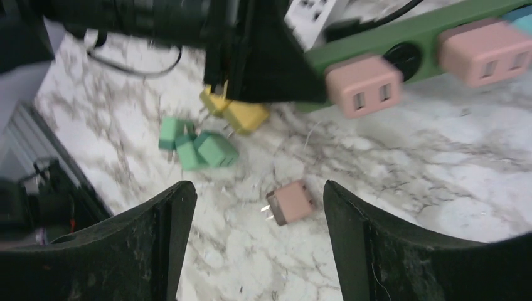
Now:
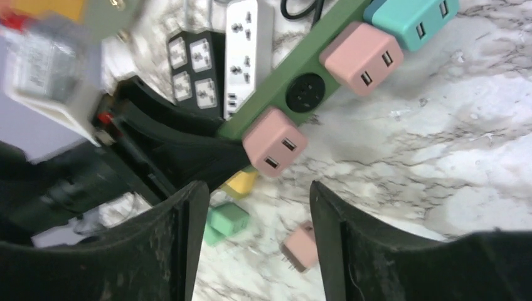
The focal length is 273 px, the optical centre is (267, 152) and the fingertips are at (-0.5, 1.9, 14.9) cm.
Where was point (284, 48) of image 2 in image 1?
[359, 7]
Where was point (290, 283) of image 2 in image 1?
[254, 234]
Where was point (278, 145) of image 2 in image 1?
[376, 87]
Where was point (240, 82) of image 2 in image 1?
[305, 16]
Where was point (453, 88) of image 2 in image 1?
[496, 111]
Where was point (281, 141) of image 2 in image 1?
[383, 85]
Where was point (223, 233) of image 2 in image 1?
[208, 162]
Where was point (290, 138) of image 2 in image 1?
[391, 87]
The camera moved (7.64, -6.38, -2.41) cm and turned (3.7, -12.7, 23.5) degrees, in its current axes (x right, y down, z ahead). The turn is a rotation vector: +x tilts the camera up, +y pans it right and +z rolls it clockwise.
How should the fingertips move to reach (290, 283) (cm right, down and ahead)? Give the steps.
Match in image 1: (254, 234)
Lens distortion: small
With the camera's turn undone = (254, 234) rotated by (-3.7, 12.7, -23.5) degrees = (353, 241)
Parallax in x = 353 - 290 = 63 px
Pixels from centre = 353 - 267 = 86 px
Depth = (focal length * move right - pixels from centre * move ahead) / parallax = (273 * 7.64 - 86 * (-2.41)) / 63 = (2085.72 - (-207.26)) / 63 = 2292.98 / 63 = 36.4 cm
Right of the camera ~ 3.0 cm
Down from the camera ~ 17.7 cm
From the fingertips = (right, down, depth) - fingertips = (3.0, 17.7, 36.4) - (-0.5, 1.9, 14.9) = (3.5, 15.8, 21.5) cm
Between the fingers? no
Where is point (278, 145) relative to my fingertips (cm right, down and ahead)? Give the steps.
Match in image 1: (376, 87)
Lens distortion: small
With the camera's turn undone = (376, 87) rotated by (-3.7, 12.7, -23.5) degrees = (413, 45)
Parallax in x = 413 - 278 = 135 px
Pixels from centre = 413 - 267 = 146 px
Depth = (focal length * move right - pixels from centre * move ahead) / parallax = (273 * 7.64 - 146 * (-2.41)) / 135 = (2085.72 - (-351.86)) / 135 = 2437.58 / 135 = 18.1 cm
Right of the camera = (x - centre x) * depth / focal length = (278 - 267) * 18.1 / 273 = 0.7 cm
Down from the camera = (y - centre y) * depth / focal length = (145 - 152) * 18.1 / 273 = -0.5 cm
From the fingertips = (right, down, depth) - fingertips = (0.7, -0.5, 18.1) - (-0.5, 1.9, 14.9) = (1.2, -2.4, 3.2) cm
Between the fingers? no
